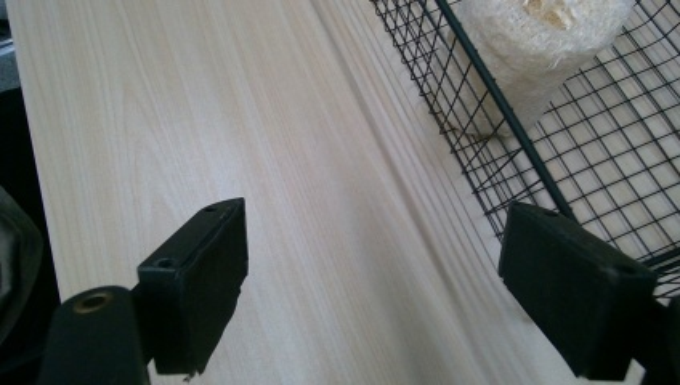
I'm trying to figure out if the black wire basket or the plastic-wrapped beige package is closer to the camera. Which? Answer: The plastic-wrapped beige package
